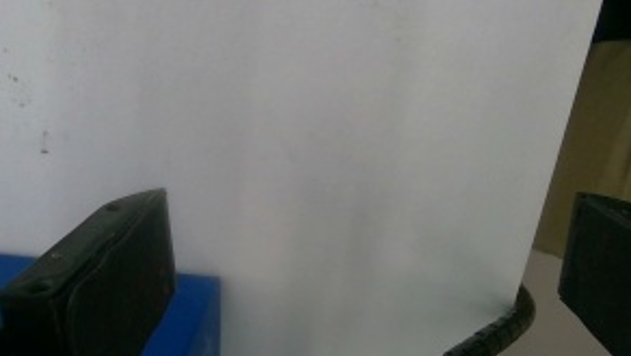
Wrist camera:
Operator: Can you estimate how far the spot at pixel (608, 208) is from the spot at pixel (104, 46)?
A) 838 millimetres B) 395 millimetres C) 186 millimetres
Robot: C
Operator: Can you estimate how far the spot at pixel (89, 270) is from the spot at pixel (156, 130)?
A) 507 millimetres B) 269 millimetres C) 142 millimetres
Robot: C
Operator: Can you estimate how far the spot at pixel (364, 193) is from the spot at pixel (627, 335)?
A) 135 millimetres B) 198 millimetres
Robot: A
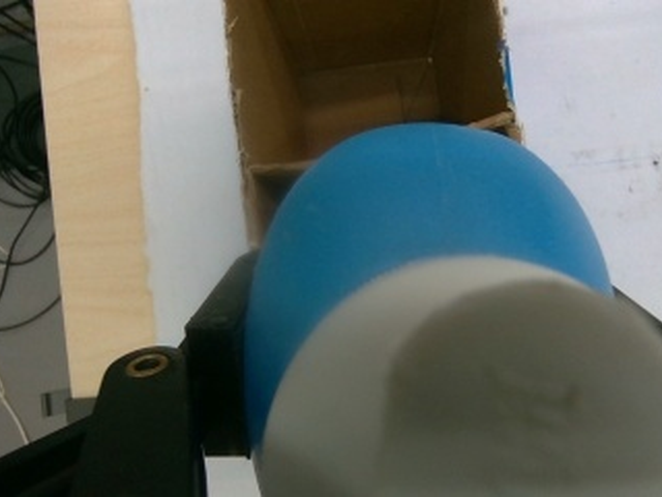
Operator: Can you estimate how far the spot at pixel (332, 27) is from the spot at pixel (648, 305)?
A) 462 millimetres B) 280 millimetres
Robot: B
Operator: Can you estimate how far the spot at pixel (253, 65) is from the spot at pixel (5, 131)?
A) 1119 millimetres B) 2042 millimetres C) 613 millimetres D) 336 millimetres
Robot: A
Operator: Can you estimate how far the spot at pixel (340, 50) is from the spot at pixel (40, 365)?
A) 670 millimetres B) 1145 millimetres C) 391 millimetres D) 229 millimetres
Robot: B
